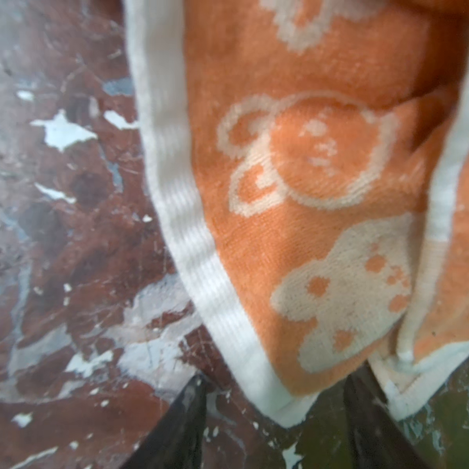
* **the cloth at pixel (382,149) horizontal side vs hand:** right
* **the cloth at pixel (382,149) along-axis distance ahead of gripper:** 1.6 cm
